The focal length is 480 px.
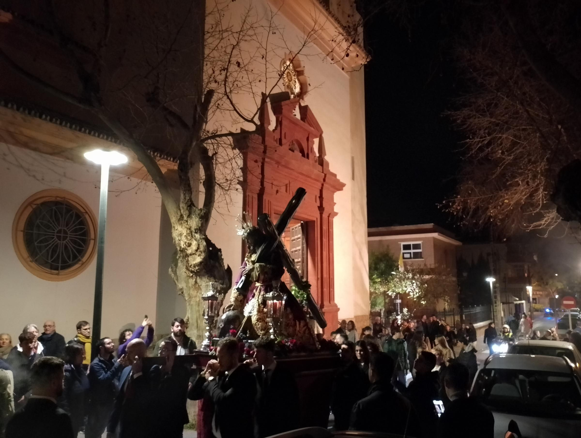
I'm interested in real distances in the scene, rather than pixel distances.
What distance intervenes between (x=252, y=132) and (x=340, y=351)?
193 inches

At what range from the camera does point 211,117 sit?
498 inches

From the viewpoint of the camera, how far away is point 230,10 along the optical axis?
1401 centimetres

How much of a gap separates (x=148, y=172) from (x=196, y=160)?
331cm

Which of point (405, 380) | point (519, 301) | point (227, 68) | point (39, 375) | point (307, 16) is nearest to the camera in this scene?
point (39, 375)

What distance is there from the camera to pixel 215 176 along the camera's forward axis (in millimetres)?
11188

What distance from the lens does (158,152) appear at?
11242 mm

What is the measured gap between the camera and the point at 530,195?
13.9 metres

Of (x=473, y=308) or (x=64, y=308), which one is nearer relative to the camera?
(x=64, y=308)

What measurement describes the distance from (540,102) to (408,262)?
26.8 m

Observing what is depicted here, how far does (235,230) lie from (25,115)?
6.07m

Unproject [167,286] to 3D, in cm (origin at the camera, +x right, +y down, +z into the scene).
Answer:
(-310, 170, 1199)

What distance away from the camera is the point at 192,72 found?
11.3m

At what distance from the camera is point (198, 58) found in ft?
41.5

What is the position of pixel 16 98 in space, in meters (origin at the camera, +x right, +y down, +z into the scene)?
(-5.18, -2.28, 9.01)

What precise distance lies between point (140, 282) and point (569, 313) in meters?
17.7

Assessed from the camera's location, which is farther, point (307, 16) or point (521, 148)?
point (307, 16)

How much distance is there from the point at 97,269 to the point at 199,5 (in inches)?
344

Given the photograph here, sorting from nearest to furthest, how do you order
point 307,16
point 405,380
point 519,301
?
point 405,380 < point 307,16 < point 519,301

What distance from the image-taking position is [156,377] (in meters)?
4.13

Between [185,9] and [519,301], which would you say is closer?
[185,9]

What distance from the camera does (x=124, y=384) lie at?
4289 millimetres

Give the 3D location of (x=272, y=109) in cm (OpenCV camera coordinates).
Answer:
(-58, -348, 1518)
